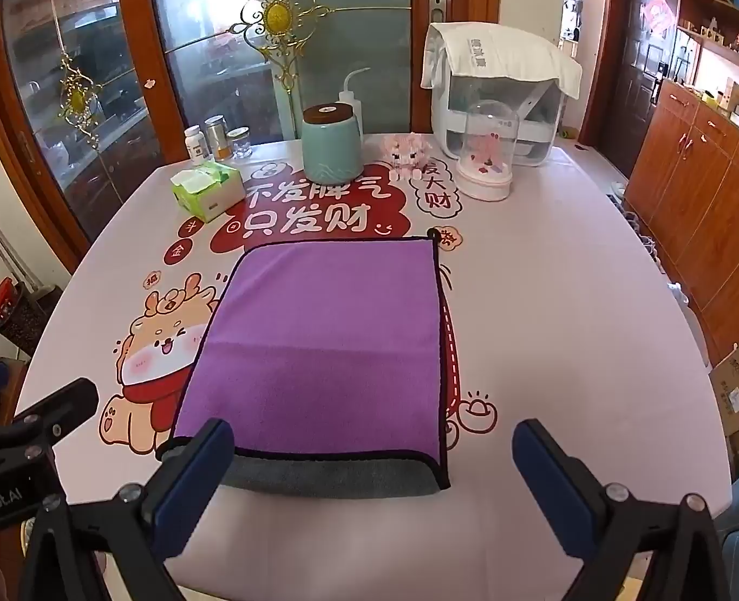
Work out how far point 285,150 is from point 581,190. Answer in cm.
That's roughly 67.6 cm.

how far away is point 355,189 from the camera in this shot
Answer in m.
0.573 m or so.

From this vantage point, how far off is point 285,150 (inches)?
28.0 in, roughly.

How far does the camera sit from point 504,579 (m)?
About 0.199 m.

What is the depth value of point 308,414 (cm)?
31.5 cm or so.

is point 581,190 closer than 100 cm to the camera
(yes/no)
Yes

